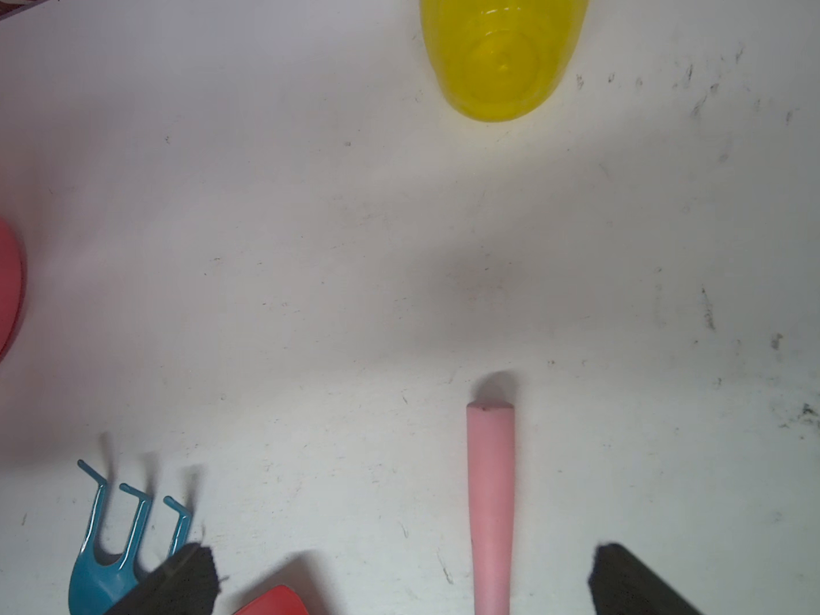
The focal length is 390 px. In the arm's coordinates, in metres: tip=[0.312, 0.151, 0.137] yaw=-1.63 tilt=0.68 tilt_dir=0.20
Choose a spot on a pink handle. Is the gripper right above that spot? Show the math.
Pink handle: pixel (492, 440)
Going straight down, the gripper lands at: (451, 482)
Error right in the picture ≈ 0.023 m
Error up in the picture ≈ 0.023 m
Picture right, in the arm's axes = (cos(yaw), sin(yaw)) = (cos(-1.63), sin(-1.63)) = (-0.059, -0.998)
Picture up, in the arm's axes = (-sin(yaw), cos(yaw)) = (0.998, -0.059)
Move = error right * picture right + error up * picture up = 0.023 * (-0.059, -0.998) + 0.023 * (0.998, -0.059) = (0.022, -0.024) m
Target = tip + move = (0.312, 0.151) + (0.022, -0.024) = (0.334, 0.127) m
Distance to move = sqrt(0.022^2 + (-0.024)^2) = 0.033 m
Lined up (within 0.02 m)? 0.033 >= 0.02, so no
